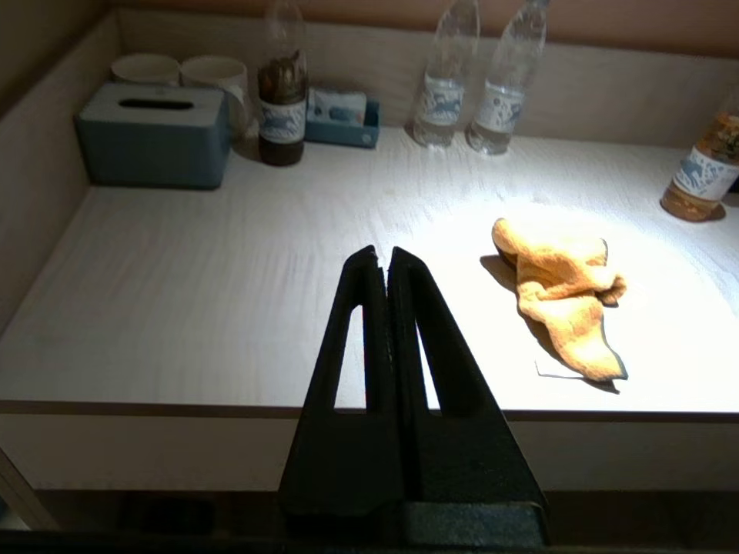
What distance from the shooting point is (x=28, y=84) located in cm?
47.2

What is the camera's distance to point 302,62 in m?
0.620

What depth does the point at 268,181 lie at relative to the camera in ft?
2.181

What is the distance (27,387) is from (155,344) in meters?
0.108

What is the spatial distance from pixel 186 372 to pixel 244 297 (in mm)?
102

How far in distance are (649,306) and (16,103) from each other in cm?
68.3

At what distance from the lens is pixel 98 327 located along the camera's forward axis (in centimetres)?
45.8

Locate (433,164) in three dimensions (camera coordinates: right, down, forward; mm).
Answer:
(95, -168, 755)

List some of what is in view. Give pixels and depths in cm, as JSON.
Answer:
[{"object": "cloth", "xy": [562, 292], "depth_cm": 52.6}]

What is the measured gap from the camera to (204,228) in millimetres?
578

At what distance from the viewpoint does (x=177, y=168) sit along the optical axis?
60.2 centimetres

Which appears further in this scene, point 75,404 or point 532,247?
point 532,247

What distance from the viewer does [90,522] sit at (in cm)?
60.9

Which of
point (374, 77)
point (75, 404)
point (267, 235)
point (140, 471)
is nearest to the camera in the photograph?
point (75, 404)

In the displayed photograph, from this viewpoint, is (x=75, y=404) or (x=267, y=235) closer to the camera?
(x=75, y=404)

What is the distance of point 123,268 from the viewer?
0.515 meters

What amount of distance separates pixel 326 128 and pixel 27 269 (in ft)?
1.445

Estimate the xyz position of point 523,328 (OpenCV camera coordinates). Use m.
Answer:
(0.158, 0.054, 0.526)
